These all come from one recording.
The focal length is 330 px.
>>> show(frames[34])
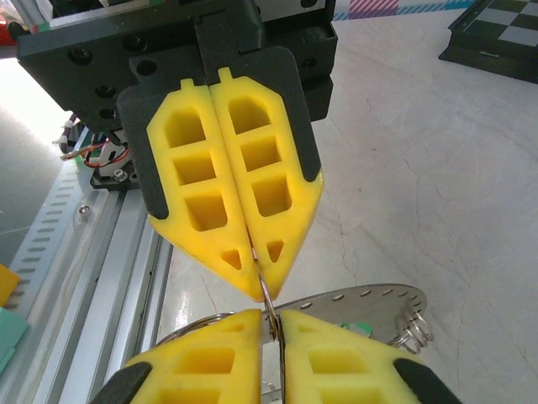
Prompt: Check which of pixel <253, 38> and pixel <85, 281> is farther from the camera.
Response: Pixel <85, 281>.

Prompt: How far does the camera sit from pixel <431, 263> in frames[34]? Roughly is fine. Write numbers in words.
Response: Ten inches.

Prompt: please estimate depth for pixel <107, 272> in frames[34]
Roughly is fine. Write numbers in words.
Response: Eleven inches.

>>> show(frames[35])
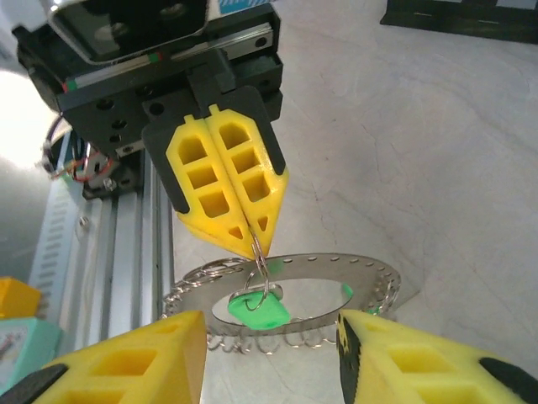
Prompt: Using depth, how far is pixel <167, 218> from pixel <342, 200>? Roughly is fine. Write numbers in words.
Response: Seven inches.

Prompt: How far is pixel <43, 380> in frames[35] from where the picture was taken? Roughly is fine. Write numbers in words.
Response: Two inches.

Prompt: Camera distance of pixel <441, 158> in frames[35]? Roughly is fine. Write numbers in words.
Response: Thirteen inches.

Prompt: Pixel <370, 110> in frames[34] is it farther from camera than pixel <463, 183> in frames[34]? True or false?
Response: True.

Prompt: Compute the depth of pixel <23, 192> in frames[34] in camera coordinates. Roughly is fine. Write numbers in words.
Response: Fourteen inches.

